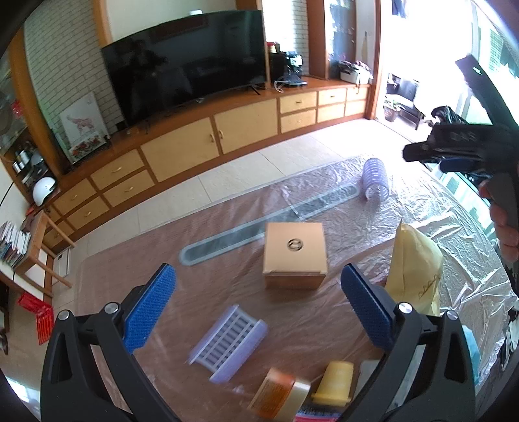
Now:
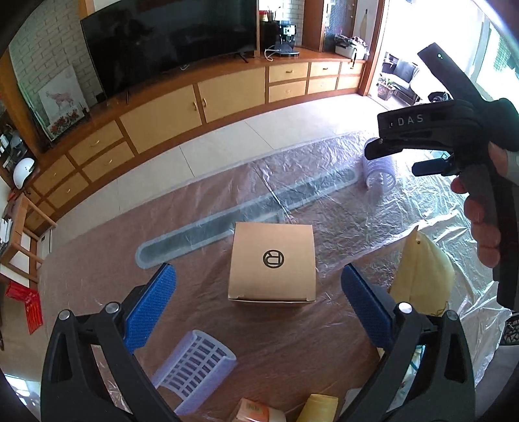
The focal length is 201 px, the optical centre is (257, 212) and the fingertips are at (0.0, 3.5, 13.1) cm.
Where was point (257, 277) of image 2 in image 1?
[283, 258]
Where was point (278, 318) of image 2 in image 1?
[299, 299]
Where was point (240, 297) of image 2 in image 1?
[272, 271]
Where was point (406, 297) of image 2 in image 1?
[400, 275]
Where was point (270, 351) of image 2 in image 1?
[293, 326]
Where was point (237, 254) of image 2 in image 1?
[270, 243]
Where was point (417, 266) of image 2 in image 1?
[405, 248]
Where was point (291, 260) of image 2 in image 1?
[308, 245]
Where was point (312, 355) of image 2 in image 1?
[328, 329]
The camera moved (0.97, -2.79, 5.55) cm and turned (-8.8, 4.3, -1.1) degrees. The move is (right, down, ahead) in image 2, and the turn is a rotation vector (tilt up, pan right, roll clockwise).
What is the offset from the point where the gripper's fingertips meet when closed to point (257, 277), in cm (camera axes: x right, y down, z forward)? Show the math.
Match in image 1: (283, 258)
Lens distortion: small
Without the rotation = (283, 258) rotated by (8.8, -4.3, 1.1) degrees = (267, 226)
Parallax in y = 226 - 277 = -51 px
Pixels from centre = 226 - 212 = 14 px
Depth = (focal length × move down - pixels from centre × move ahead) / parallax = (201 × (-2.79) - 14 × 5.55) / (-51) = (-560.79 - 77.7) / (-51) = -638.49 / (-51) = 12.5 cm
Right of the camera ≈ 0.0 cm
Down from the camera ≈ 4.2 cm
From the fingertips = (right, down, depth) - fingertips = (0.0, 4.2, 12.5) - (0.0, 3.5, 13.1) = (0.0, 0.7, -0.6) cm
Between the fingers? yes
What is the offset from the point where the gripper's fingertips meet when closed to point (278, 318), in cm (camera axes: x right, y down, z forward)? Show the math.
Match in image 1: (299, 299)
Lens distortion: large, but it has little effect on this depth
Without the rotation = (299, 299) rotated by (8.8, -4.3, 1.1) degrees = (280, 264)
Parallax in y = 264 - 318 = -54 px
Pixels from centre = 264 - 212 = 52 px
Depth = (focal length × move down - pixels from centre × move ahead) / parallax = (201 × (-2.79) - 52 × 5.55) / (-54) = (-560.79 - 288.6) / (-54) = -849.39 / (-54) = 15.7 cm
Right of the camera ≈ 1.8 cm
Down from the camera ≈ 9.3 cm
From the fingertips = (right, down, depth) - fingertips = (1.8, 9.3, 15.7) - (0.0, 3.5, 13.1) = (1.8, 5.8, 2.6) cm
Between the fingers? no
